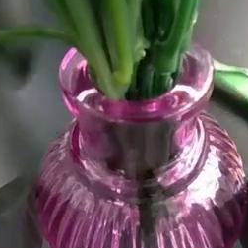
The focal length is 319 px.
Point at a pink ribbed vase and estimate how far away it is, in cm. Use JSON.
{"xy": [141, 233], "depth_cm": 7.9}
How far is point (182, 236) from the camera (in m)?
0.079
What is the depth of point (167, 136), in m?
0.072
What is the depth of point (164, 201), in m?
0.080
